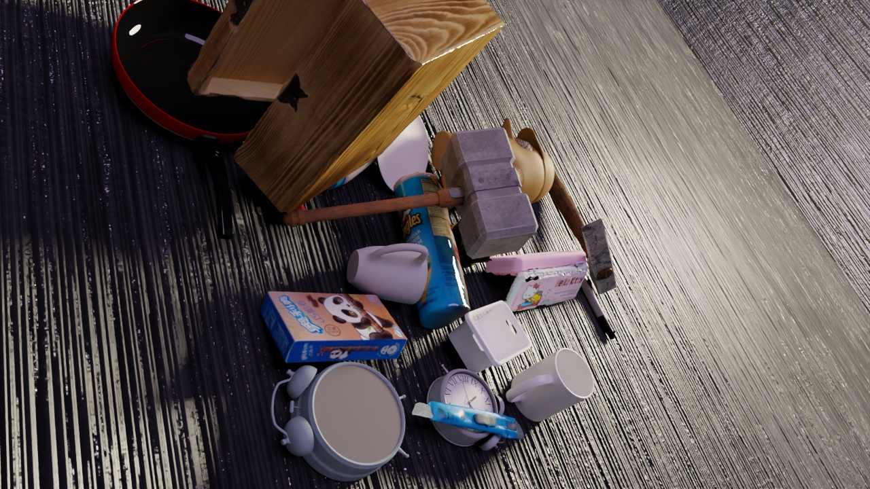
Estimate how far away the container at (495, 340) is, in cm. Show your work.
Edge pixels: (458, 354), (517, 319)
Actual size across the line of sight ~ 9.6 cm
Size in the image = sqrt((517 - 458)**2 + (354 - 319)**2) = 69 px
Focal length ~ 620 px
Distance = focal length * actual size / size in the image = 620 * 9.6 / 69 = 86.3 cm
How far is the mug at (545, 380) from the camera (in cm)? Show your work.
Edge pixels: (517, 407), (588, 364)
Actual size across the line of sight ~ 11.5 cm
Size in the image = sqrt((588 - 517)**2 + (407 - 364)**2) = 83 px
Distance = focal length * actual size / size in the image = 620 * 11.5 / 83 = 85.9 cm
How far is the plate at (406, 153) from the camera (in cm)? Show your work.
Edge pixels: (428, 136), (383, 181)
Actual size across the line of sight ~ 9.9 cm
Size in the image = sqrt((428 - 383)**2 + (181 - 136)**2) = 64 px
Distance = focal length * actual size / size in the image = 620 * 9.9 / 64 = 95.9 cm
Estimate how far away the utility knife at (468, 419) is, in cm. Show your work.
Edge pixels: (414, 406), (522, 430)
Actual size across the line of sight ~ 13.4 cm
Size in the image = sqrt((522 - 414)**2 + (430 - 406)**2) = 111 px
Distance = focal length * actual size / size in the image = 620 * 13.4 / 111 = 74.8 cm
